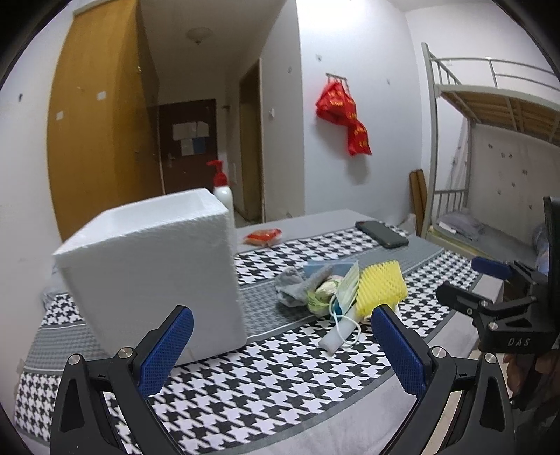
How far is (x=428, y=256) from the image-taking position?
0.41 meters

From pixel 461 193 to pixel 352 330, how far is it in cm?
217.1

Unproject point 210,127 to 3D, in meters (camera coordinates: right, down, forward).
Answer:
(-1.257, -2.061, 3.284)

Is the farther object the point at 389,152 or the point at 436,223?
the point at 389,152

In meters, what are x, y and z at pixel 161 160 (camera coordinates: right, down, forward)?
(-2.096, -1.442, 3.130)

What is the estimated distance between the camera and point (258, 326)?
0.882 feet

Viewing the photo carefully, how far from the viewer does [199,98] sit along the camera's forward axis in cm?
297.6

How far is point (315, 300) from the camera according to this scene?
25.7 centimetres

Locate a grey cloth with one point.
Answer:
[290, 284]

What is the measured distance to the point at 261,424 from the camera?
14.4 cm

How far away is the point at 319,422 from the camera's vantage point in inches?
5.66

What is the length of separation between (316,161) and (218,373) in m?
1.49

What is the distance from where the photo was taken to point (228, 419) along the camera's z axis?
0.15m

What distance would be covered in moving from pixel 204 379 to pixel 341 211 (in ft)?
2.19

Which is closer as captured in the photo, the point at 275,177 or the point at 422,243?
the point at 422,243

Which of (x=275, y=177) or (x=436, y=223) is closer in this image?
(x=436, y=223)

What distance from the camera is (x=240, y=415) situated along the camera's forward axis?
0.498 ft

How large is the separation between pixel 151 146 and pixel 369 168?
2.70 meters
